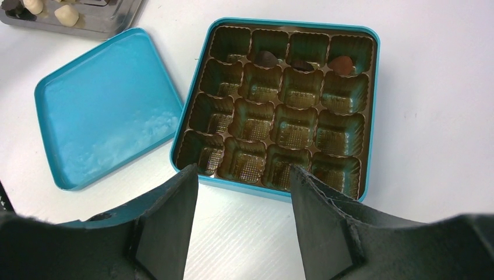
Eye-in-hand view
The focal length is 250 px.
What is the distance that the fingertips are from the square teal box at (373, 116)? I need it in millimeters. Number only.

144

